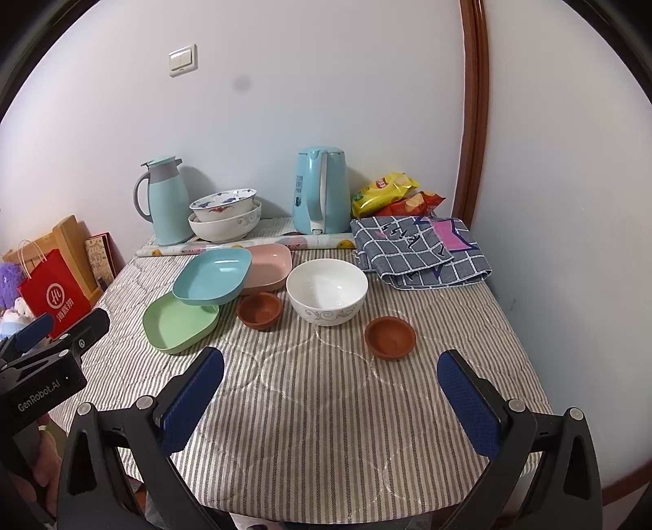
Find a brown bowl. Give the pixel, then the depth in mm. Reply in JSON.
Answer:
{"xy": [390, 337], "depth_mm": 352}

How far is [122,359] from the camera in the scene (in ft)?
0.999

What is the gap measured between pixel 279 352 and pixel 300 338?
0.040 meters

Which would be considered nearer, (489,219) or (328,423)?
(328,423)

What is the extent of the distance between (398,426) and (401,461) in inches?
1.82

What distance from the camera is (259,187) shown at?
2.174 ft

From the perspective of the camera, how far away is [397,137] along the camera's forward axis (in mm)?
595

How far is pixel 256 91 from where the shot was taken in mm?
503

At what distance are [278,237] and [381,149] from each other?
37.2cm

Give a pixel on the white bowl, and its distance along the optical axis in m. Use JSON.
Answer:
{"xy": [327, 292], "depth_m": 0.419}

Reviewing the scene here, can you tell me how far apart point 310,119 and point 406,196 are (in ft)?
1.056

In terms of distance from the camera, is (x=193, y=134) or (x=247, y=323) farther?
(x=193, y=134)

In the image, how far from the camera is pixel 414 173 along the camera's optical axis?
65.7 cm

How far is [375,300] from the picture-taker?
429mm

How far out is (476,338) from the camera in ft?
1.164

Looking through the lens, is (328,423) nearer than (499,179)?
Yes

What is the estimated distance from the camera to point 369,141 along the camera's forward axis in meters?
0.603

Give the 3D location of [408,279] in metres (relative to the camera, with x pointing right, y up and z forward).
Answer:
(0.144, -0.004, 0.452)

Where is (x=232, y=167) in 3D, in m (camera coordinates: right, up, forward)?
(-0.277, 0.311, 0.621)
